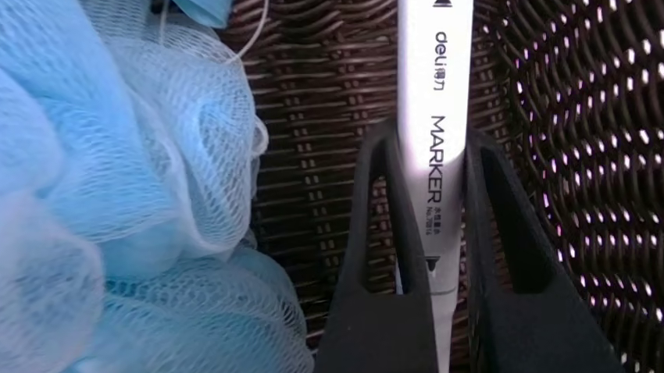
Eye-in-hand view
Distance from camera to the spot at pixel (330, 86): does it exceed 10 cm? True or false? True.
Q: distance between the spot at pixel (187, 369) and the spot at pixel (73, 106)? I need it in cm. Just the number. 5.3
In terms of distance from the camera, does the spot at pixel (187, 369) exceed the spot at pixel (567, 128)? True or false? False.
The spot at pixel (646, 291) or the spot at pixel (168, 216): which one is farther away from the camera? spot at pixel (646, 291)
Looking at this photo, what's the depth of the spot at pixel (40, 144)? I need it in cm. Just the number. 8.8
